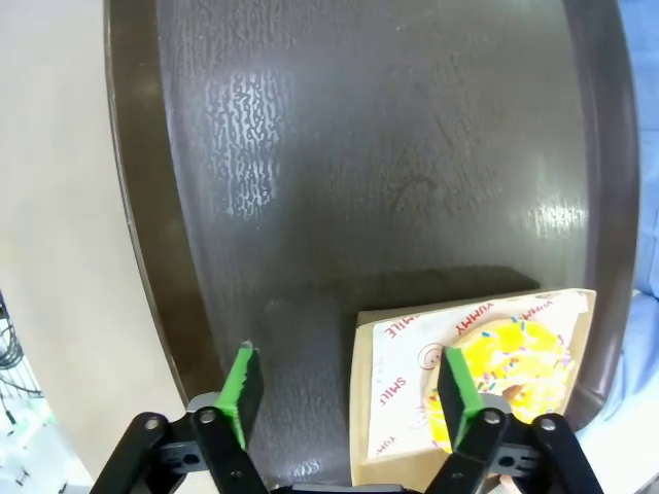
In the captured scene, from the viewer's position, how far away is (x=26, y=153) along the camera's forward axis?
31.4 cm

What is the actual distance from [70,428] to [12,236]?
11.13 inches

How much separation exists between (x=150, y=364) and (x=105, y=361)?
6.3 cm

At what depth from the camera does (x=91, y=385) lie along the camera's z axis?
1.291ft

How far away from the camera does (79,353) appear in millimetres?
382

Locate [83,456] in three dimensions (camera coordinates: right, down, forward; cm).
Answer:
(-37.4, 30.5, 41.8)

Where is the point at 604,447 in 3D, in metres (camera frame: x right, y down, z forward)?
(0.669, 0.468, 0.642)

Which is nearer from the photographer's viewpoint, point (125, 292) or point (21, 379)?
point (125, 292)

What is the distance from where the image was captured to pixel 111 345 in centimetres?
38.6

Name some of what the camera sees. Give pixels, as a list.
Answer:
- donut [505,379]

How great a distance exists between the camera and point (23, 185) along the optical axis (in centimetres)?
32.2

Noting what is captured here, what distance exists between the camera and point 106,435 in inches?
16.30

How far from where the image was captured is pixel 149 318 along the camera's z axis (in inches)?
15.13

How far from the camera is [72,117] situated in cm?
31.7

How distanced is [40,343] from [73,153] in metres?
0.247

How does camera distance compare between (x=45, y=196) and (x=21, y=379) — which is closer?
(x=45, y=196)

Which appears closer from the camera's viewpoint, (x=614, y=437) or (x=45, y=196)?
(x=45, y=196)

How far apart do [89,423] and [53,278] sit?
214 mm
